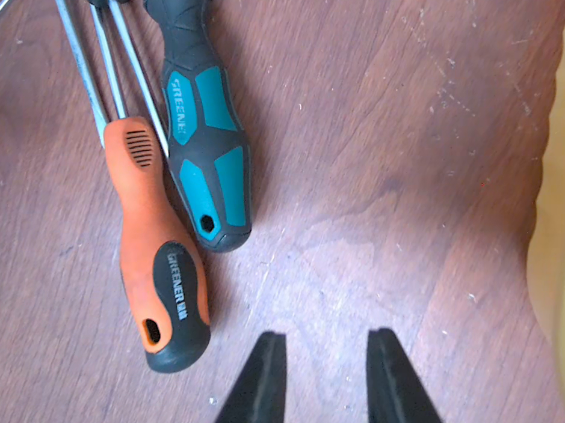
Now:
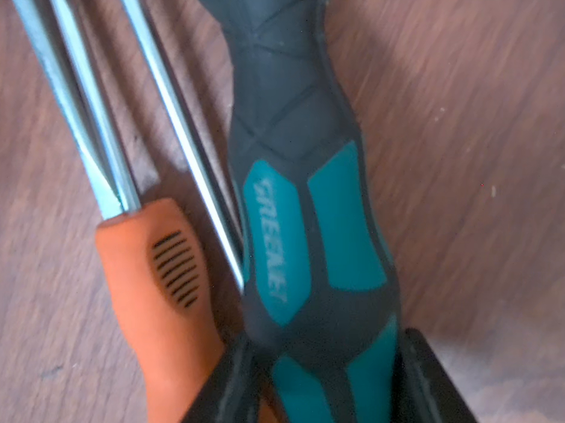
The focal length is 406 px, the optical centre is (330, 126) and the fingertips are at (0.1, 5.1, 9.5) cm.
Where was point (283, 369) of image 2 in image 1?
[185, 169]
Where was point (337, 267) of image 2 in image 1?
[210, 118]
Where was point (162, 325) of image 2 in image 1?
[130, 172]
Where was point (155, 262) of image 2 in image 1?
[127, 141]
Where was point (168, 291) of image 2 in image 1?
[132, 155]
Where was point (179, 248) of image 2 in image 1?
[140, 138]
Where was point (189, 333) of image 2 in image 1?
[145, 180]
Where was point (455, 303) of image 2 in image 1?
[289, 174]
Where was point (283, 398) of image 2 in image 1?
[182, 193]
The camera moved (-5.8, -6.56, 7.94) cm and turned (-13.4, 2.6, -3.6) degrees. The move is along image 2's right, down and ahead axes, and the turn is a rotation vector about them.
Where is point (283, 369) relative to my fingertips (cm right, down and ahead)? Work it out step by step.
In image 1: (185, 169)
Lens distortion: small
Without the rotation = (185, 169) rotated by (13.4, -2.6, 3.6) degrees = (164, 64)
Parallax in y = 64 - 369 = -305 px
Pixels from centre = 64 - 126 = -62 px
Depth = (focal length × move down - pixels from centre × move ahead) / parallax = (406 × (-6.56) - (-62) × 7.94) / (-305) = (-2663.36 - (-492.28)) / (-305) = -2171.08 / (-305) = 7.1 cm
Right of the camera ≈ -0.8 cm
Down from the camera ≈ 4.0 cm
Offset = (right, down, depth) - fingertips = (-0.8, 4.0, 7.1) - (0.1, 5.1, 9.5) = (-0.9, -1.1, -2.4) cm
Between the fingers? no
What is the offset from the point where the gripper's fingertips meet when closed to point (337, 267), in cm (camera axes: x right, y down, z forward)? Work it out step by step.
In image 1: (210, 118)
Lens distortion: small
Without the rotation = (210, 118) rotated by (13.4, -2.6, 3.6) degrees = (189, 11)
Parallax in y = 11 - 267 = -256 px
Pixels from centre = 11 - 126 = -115 px
Depth = (focal length × move down - pixels from centre × move ahead) / parallax = (406 × (-6.56) - (-115) × 7.94) / (-256) = (-2663.36 - (-913.1)) / (-256) = -1750.26 / (-256) = 6.8 cm
Right of the camera ≈ 0.1 cm
Down from the camera ≈ 2.2 cm
Offset = (right, down, depth) - fingertips = (0.1, 2.2, 6.8) - (0.1, 5.1, 9.5) = (0.0, -2.9, -2.7) cm
Between the fingers? no
